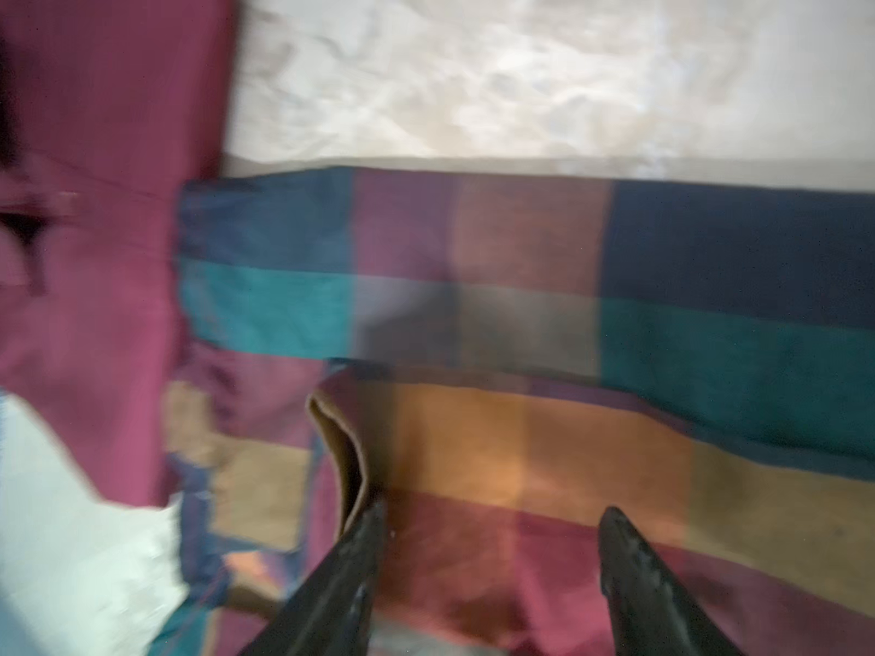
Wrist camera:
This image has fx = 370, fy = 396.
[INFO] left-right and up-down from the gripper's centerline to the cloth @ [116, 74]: Left by 6.6 inches, up by 4.2 inches
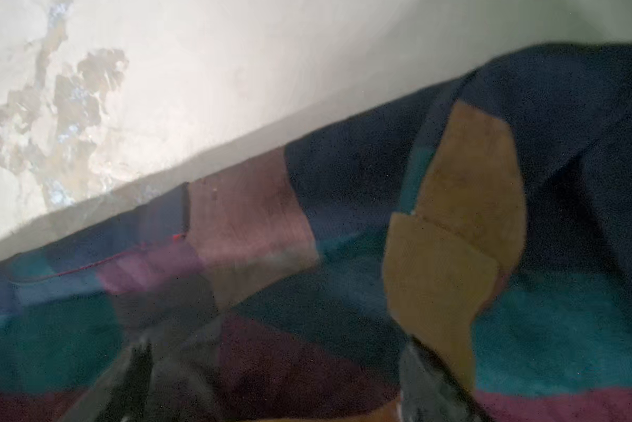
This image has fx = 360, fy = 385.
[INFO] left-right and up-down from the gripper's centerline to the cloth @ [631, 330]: Right by 3.7 inches, up by 0.4 inches
